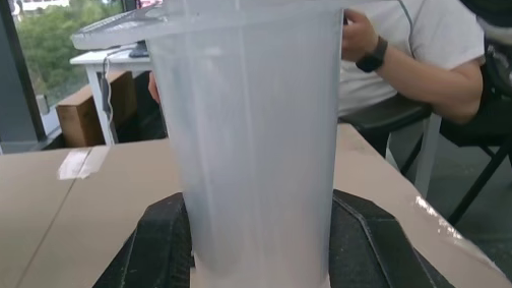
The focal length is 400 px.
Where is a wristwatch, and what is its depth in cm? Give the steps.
Location: (371, 62)
Endpoints: (362, 70), (387, 43)
Size in pixels = √((387 - 362)² + (70 - 43)²) = 37 px
Real size ≈ 7.0 cm
Depth = focal length × real size / size in pixels = 400 × 7.0 / 37 = 75.7 cm
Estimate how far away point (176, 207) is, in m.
0.09
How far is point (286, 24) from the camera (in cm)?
6.9
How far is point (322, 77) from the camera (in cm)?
7.6
